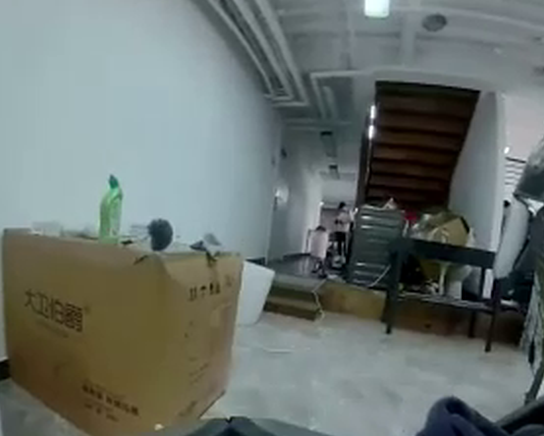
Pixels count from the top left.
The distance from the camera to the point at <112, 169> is 1.48 meters.
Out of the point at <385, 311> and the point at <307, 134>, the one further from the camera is the point at <307, 134>.
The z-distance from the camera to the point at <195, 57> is 2.18 meters.
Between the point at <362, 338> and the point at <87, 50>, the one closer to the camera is the point at <87, 50>.
